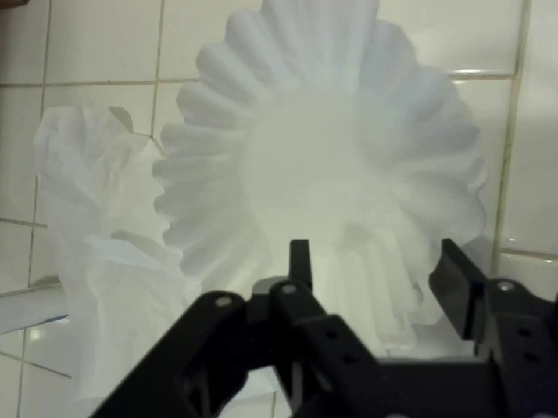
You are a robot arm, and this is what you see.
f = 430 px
The spot at (183, 281) lies at roughly 28 centimeters from the camera.
The straight-line distance between the thin crumpled white sheet located at (111, 279) and the spot at (183, 281) is 6 centimeters.
The thin crumpled white sheet located at (111, 279) appears at a camera distance of 31 centimeters.
Between the spot at (265, 67) and the spot at (37, 161), the one closer to the camera is the spot at (265, 67).
The camera sees the white fluted coffee filter located at (297, 150) at a depth of 22 centimeters.
The depth at the spot at (362, 263) is 20 centimeters.
